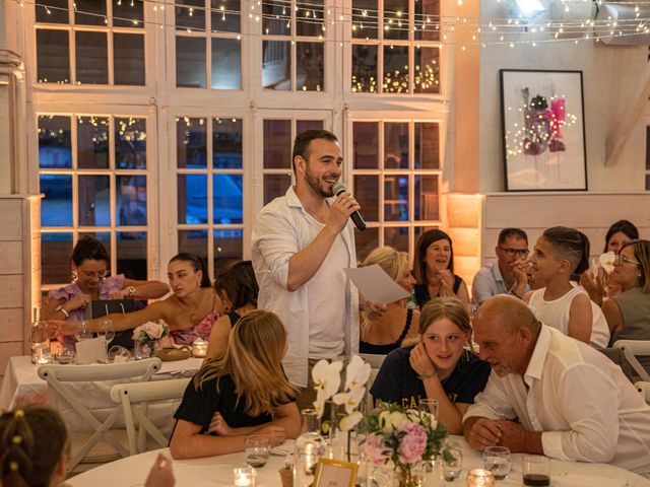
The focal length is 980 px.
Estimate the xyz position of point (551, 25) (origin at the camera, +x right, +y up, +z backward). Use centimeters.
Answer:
(168, 161, -724)

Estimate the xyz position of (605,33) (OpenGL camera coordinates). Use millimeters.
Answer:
(2082, 1555, -7270)

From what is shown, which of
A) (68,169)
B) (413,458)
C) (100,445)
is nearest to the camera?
(413,458)

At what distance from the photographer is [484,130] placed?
726 centimetres

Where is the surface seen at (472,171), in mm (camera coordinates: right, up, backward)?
(1111, 539, -7375)

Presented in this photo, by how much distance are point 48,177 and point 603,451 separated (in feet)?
16.1

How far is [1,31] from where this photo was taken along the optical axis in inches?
247

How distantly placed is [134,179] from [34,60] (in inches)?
42.0

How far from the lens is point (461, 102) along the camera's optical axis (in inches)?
298

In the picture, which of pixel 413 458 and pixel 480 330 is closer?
pixel 413 458

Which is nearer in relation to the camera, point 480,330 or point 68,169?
point 480,330

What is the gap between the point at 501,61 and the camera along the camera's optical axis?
724cm

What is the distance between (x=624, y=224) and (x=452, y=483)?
4.52m

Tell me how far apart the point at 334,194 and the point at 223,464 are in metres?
1.28

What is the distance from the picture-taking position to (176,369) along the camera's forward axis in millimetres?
4953

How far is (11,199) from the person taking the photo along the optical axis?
6312mm

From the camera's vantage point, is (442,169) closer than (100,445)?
No

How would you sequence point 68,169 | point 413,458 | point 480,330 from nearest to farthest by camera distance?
point 413,458 < point 480,330 < point 68,169

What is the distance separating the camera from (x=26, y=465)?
84.5 inches

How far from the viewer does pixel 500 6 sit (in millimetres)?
7195

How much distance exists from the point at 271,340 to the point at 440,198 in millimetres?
4628

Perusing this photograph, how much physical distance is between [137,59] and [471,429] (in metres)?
4.61

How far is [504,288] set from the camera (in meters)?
6.52
